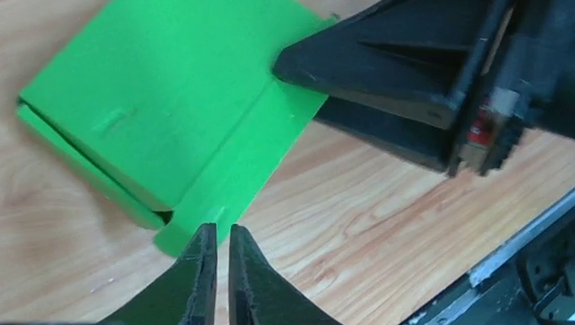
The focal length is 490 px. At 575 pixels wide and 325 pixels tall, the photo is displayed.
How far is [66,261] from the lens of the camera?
21.9 centimetres

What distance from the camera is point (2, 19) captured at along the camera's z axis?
208 mm

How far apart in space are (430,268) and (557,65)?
0.198 m

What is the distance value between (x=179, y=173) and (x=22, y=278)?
0.090 m

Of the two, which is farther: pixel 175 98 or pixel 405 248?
pixel 405 248

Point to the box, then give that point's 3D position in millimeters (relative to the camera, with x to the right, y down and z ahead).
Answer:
[180,114], at (-45, -20, 205)

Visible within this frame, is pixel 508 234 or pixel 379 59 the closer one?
pixel 379 59

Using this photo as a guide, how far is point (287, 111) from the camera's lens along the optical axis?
22.2 cm

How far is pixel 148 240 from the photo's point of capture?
241 millimetres

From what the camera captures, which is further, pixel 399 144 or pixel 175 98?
pixel 399 144

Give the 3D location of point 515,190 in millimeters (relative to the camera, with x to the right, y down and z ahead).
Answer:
(173, 22, 402)

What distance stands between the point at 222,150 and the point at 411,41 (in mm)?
86

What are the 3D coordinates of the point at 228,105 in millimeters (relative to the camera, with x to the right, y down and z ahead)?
(-26, -25, 212)

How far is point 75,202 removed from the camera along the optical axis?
222mm

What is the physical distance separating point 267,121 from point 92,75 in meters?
0.077

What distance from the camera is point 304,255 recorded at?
29.3 centimetres

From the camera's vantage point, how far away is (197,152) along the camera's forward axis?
0.202m

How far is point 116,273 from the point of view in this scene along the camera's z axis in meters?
0.232
